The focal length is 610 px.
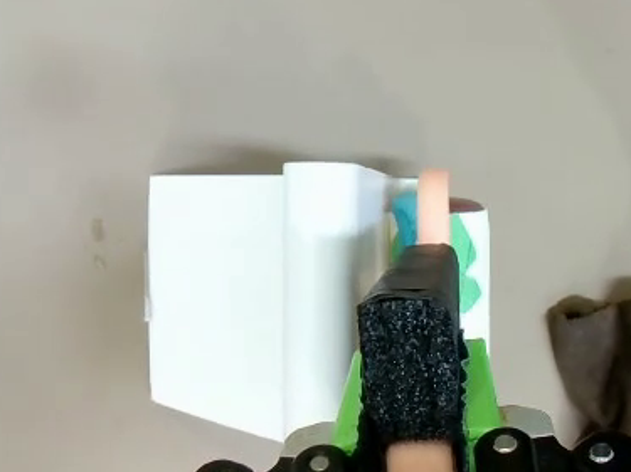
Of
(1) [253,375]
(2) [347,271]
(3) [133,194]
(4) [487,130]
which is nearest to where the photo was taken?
(2) [347,271]

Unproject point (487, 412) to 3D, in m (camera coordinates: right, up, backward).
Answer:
(0.034, -0.036, -0.116)

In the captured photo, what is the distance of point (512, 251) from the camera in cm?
32.8

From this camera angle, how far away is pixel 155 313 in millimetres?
269

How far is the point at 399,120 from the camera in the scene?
300 mm

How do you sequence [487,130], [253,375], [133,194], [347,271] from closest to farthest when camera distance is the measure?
[347,271] < [253,375] < [133,194] < [487,130]

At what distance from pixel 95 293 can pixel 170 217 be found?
51 millimetres

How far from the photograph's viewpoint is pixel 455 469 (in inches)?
4.43

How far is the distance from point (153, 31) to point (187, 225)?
91mm

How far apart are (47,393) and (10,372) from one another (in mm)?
20

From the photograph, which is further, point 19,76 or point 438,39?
point 438,39

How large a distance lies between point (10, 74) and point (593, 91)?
1.050 feet

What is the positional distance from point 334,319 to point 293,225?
3.4 centimetres

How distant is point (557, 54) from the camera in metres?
0.326

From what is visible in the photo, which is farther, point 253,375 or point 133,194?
point 133,194

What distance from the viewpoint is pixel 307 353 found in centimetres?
20.3

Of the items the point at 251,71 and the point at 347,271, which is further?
the point at 251,71

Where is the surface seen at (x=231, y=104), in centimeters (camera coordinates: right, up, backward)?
(-4.0, 6.0, -27.5)

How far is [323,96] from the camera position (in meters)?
0.288

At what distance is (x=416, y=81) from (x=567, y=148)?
10.6 cm

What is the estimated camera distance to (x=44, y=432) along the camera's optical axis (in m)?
0.263

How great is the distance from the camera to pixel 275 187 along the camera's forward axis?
224 millimetres

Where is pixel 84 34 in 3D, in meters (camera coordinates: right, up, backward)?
(-0.106, 0.089, -0.252)
